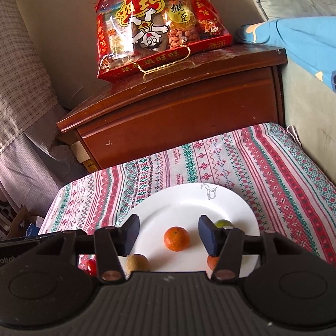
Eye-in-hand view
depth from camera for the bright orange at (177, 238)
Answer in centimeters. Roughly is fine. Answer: About 22 cm from the camera.
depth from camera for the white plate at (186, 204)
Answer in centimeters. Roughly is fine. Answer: About 29 cm from the camera.
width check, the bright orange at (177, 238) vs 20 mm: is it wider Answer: Yes
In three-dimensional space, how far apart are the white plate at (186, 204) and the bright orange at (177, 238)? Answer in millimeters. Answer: Roughly 75 mm.
